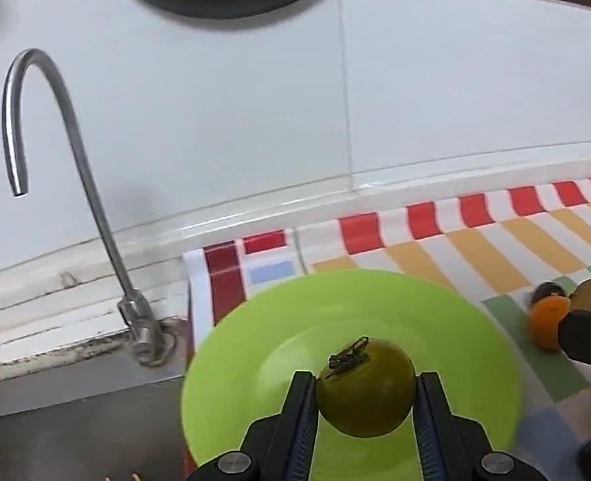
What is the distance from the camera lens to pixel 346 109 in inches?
15.27

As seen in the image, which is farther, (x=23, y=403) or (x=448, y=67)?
(x=448, y=67)

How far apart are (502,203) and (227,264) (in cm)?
31.2

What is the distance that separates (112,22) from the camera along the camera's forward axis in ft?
0.986

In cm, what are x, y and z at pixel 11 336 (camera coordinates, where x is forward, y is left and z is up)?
(37.8, 31.6, -9.4)

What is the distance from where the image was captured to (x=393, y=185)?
432 millimetres

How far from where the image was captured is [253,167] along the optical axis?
39.8 cm

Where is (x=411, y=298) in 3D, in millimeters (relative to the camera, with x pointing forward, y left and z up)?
(318, -90, -45)

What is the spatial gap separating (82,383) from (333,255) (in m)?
0.269

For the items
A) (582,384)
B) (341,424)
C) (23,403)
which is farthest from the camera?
(23,403)

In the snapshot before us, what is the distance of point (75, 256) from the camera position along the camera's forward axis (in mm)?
389

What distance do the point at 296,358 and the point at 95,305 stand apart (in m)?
0.233

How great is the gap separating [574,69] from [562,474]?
0.459 m

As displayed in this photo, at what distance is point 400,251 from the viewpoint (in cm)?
40.3

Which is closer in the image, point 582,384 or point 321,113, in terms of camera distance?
point 582,384

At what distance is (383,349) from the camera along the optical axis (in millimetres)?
111

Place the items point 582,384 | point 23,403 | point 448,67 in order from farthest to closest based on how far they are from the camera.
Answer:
point 448,67 → point 23,403 → point 582,384

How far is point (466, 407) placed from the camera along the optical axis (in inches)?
9.07

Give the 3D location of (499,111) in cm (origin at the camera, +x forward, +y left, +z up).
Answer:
(41.9, -22.2, 15.0)

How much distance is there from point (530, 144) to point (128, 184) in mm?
451

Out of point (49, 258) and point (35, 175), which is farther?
point (49, 258)

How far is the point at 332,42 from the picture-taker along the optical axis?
0.353 m

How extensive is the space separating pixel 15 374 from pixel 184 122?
0.301m
